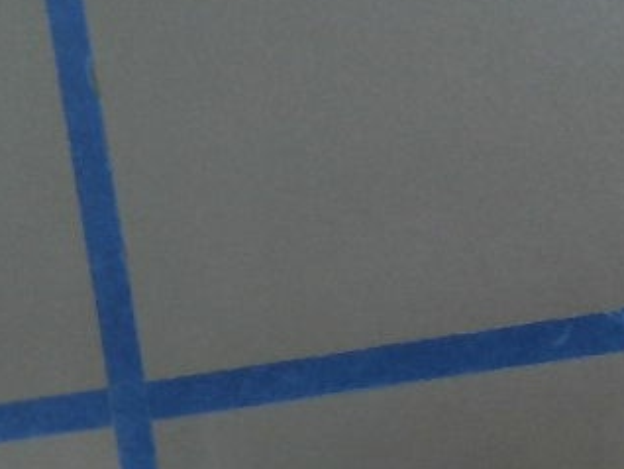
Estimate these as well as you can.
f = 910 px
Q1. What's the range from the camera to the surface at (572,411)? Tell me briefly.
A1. 20.6 cm, roughly.

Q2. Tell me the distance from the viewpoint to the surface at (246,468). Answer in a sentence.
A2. The camera is 22.7 cm from the surface at (246,468).

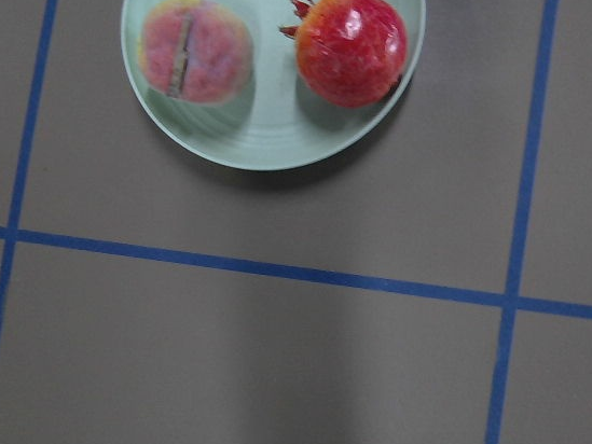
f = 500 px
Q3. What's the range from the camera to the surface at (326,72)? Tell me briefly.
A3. 33.4 cm, roughly.

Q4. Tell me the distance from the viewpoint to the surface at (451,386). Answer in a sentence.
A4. The camera is 37.5 cm from the surface at (451,386).

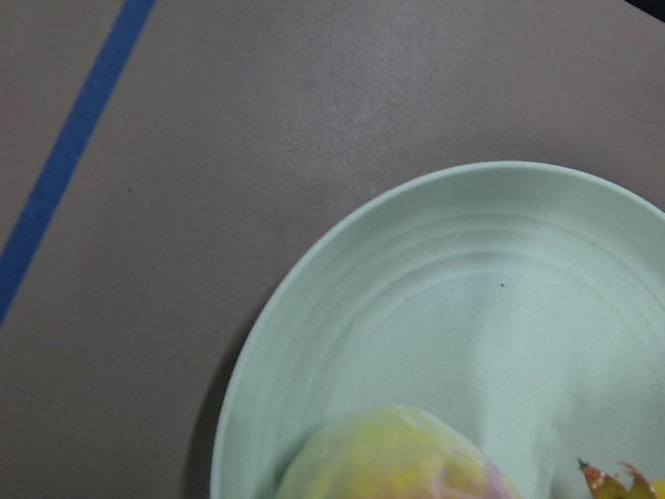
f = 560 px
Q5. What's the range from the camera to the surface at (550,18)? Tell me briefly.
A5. 25.5 cm, roughly.

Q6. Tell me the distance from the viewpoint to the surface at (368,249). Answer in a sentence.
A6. The camera is 20.3 cm from the surface at (368,249).

